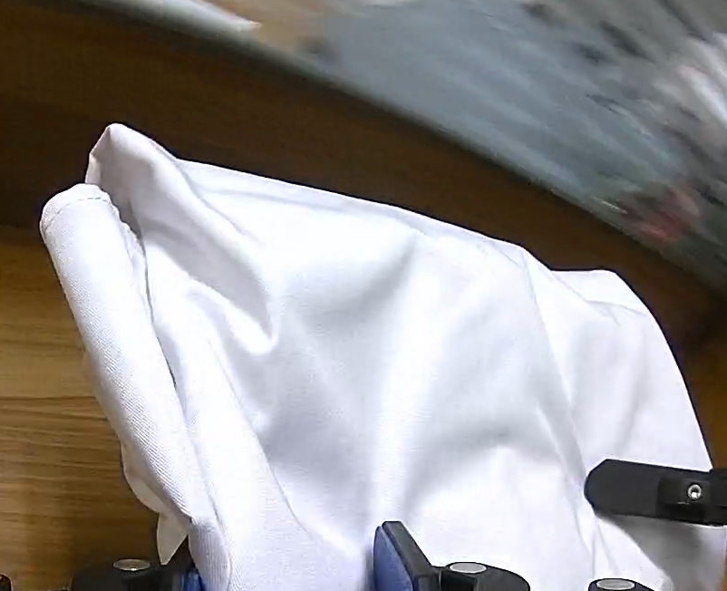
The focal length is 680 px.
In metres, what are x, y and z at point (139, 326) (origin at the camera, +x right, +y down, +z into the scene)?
(-0.044, 0.006, 0.127)

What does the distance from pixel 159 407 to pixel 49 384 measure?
276 mm

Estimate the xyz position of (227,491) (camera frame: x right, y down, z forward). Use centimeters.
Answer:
(-2.6, 3.7, 12.4)

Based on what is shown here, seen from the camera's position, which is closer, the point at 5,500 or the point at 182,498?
the point at 182,498

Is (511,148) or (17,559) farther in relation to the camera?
(511,148)

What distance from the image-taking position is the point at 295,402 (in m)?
0.149

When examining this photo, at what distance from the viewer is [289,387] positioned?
5.87 inches

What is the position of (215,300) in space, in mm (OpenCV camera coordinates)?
(-33, 1, 149)

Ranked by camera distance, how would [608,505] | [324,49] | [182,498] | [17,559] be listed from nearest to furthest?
[182,498], [608,505], [17,559], [324,49]

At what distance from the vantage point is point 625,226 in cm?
65.7

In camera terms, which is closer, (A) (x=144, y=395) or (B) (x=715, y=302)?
(A) (x=144, y=395)

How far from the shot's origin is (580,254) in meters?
0.656

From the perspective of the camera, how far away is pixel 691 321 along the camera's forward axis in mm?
770

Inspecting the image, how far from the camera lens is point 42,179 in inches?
15.15

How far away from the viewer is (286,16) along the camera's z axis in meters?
0.374

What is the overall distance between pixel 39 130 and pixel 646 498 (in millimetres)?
359

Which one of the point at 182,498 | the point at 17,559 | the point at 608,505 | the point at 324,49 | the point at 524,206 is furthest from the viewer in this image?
the point at 524,206

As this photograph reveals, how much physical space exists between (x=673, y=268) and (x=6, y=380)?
0.699 m

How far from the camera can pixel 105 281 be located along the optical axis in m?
0.129

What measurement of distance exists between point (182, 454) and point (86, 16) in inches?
11.29

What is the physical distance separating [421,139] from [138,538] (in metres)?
0.318

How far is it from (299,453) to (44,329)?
29.2cm

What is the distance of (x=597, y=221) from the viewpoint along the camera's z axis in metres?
0.621
